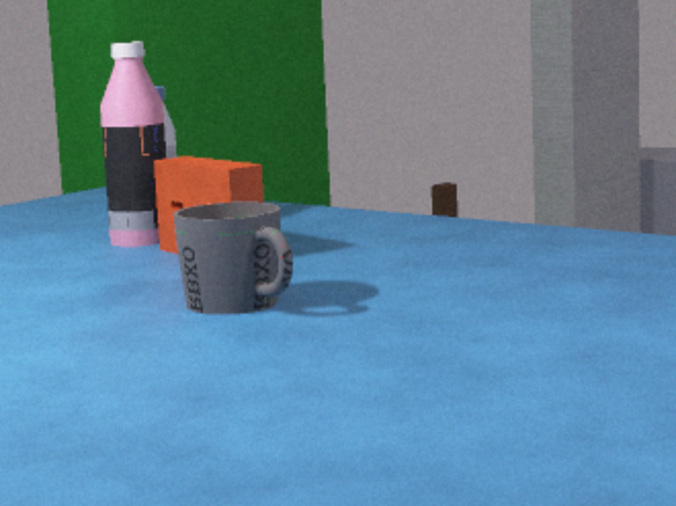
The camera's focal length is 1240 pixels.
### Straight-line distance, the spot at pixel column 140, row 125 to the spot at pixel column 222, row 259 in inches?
12.2

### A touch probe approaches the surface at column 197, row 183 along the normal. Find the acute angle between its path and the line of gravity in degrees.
90

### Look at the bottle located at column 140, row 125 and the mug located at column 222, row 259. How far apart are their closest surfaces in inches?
9.0

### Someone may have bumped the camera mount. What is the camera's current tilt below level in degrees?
11

